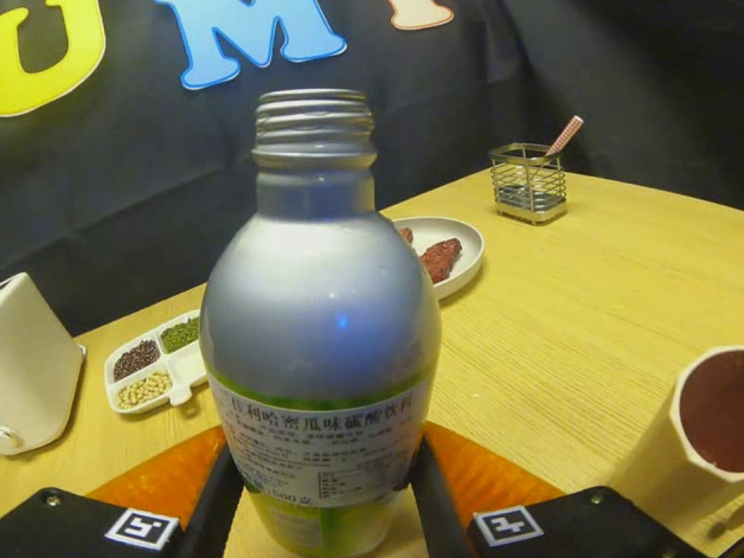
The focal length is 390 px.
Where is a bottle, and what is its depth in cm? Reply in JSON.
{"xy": [319, 307], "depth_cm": 7.6}
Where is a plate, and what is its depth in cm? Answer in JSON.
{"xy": [435, 230], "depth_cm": 47.9}
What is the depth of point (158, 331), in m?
0.410
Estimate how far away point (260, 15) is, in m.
0.528
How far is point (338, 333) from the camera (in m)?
0.076
